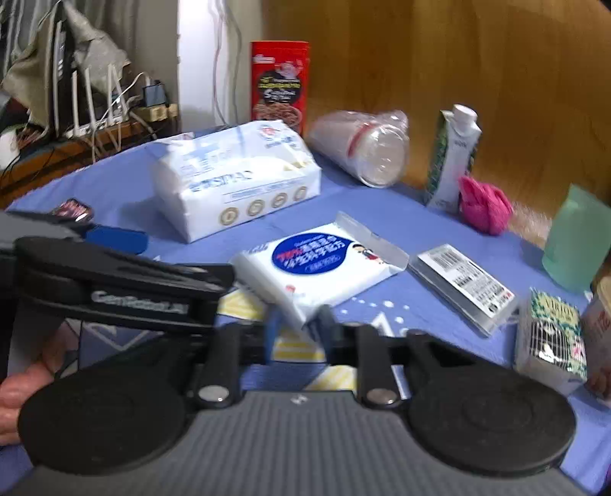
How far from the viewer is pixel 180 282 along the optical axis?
11.3cm

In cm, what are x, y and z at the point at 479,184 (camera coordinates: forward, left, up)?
(26.5, -20.3, 6.6)

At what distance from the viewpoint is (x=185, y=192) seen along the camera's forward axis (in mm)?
199

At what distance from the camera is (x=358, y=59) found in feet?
1.322

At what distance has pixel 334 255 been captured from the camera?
19.5 cm

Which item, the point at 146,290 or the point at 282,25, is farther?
the point at 282,25

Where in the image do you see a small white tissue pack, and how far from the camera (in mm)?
(320, 267), 184 mm

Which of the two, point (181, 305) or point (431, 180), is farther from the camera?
point (431, 180)

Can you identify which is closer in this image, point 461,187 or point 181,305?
point 181,305

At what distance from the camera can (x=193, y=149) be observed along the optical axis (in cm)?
21.7

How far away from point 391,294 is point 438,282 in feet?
0.129

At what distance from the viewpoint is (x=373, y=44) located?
0.370 m

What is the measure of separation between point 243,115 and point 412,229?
55.7 centimetres

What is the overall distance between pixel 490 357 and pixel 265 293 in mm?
149

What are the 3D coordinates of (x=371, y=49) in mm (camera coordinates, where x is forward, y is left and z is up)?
(375, -123, 321)

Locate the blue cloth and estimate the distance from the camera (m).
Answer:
(401,213), 0.291 m

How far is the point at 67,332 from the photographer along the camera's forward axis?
13.2 centimetres

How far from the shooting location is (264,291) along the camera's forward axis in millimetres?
172

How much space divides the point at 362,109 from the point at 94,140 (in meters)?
0.582
